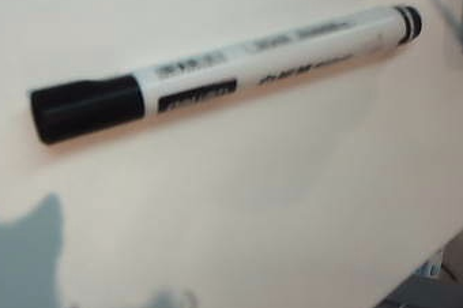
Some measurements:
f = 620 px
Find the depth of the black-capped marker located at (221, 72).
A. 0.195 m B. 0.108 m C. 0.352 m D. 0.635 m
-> A. 0.195 m
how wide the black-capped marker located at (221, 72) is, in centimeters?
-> 1.5 cm
